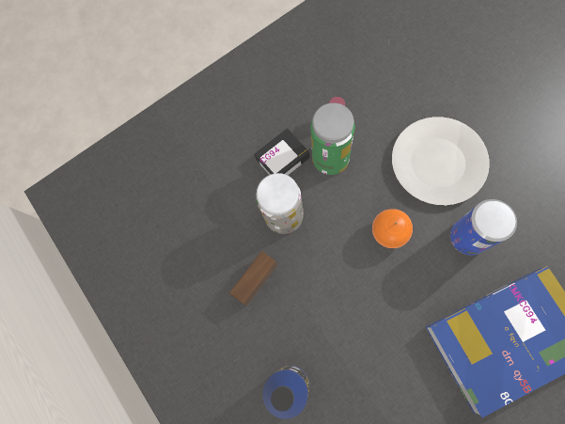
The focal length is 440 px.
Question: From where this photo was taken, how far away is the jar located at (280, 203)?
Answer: roughly 0.672 m

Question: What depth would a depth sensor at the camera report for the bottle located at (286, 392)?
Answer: roughly 0.575 m

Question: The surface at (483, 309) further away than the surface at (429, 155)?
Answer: no

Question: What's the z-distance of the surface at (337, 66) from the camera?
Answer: roughly 0.882 m

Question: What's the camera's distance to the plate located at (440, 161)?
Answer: roughly 0.805 m

